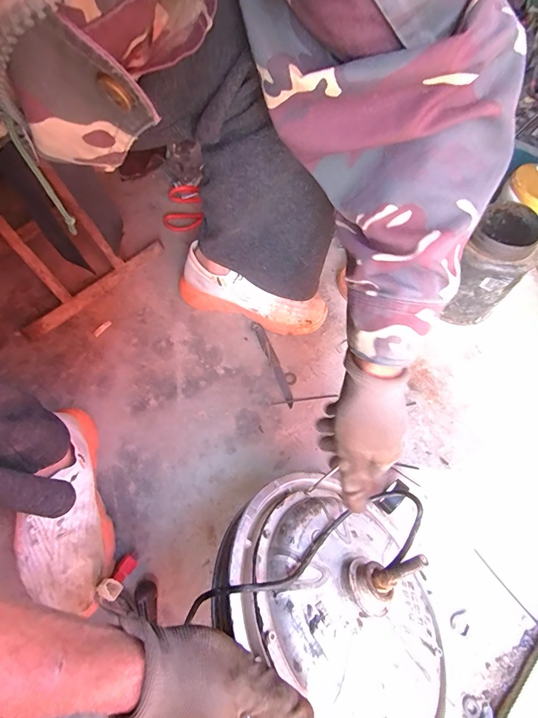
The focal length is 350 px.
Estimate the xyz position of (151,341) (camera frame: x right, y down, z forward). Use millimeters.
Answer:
(-216, -32, 634)

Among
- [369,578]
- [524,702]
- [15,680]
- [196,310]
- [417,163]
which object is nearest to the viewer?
[15,680]

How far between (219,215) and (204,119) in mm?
130

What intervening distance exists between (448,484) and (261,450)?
0.277 m

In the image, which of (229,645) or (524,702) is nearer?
(229,645)

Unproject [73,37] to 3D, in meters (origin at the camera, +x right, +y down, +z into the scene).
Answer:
(-0.066, -0.109, 0.118)

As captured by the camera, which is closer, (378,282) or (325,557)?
(378,282)

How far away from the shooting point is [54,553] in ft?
1.392

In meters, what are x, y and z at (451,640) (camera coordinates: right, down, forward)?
(0.219, 0.338, 0.416)

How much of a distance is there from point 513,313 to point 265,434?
0.512 metres

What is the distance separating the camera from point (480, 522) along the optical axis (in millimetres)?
477

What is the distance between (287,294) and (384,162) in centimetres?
26.3

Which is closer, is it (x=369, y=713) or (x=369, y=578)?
(x=369, y=713)

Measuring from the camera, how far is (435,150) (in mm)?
246

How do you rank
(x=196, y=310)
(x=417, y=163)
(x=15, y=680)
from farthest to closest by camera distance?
1. (x=196, y=310)
2. (x=417, y=163)
3. (x=15, y=680)

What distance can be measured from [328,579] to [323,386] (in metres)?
0.306

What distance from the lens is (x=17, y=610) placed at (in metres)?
0.221

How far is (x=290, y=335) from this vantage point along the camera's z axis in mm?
632

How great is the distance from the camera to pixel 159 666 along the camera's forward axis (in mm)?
232

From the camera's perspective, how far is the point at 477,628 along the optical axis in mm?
421

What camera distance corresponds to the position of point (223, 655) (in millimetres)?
249

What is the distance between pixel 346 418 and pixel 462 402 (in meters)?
0.351

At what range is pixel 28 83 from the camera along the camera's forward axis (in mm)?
135
